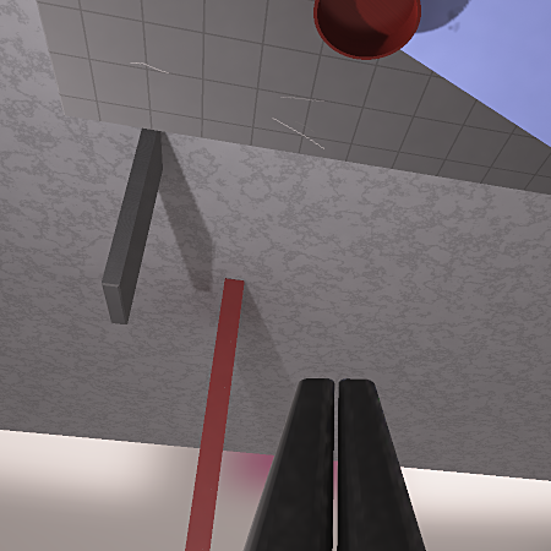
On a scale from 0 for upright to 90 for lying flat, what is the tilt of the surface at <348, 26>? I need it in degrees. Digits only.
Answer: 90
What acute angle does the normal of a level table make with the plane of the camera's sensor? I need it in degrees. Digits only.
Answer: 31
